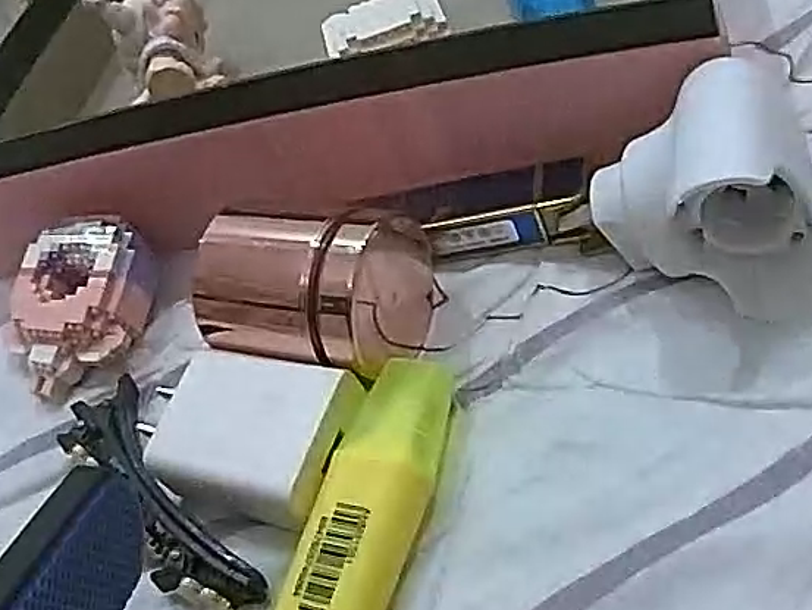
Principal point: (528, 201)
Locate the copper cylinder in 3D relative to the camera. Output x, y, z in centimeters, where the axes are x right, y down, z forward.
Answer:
(-4.3, 1.7, 21.8)
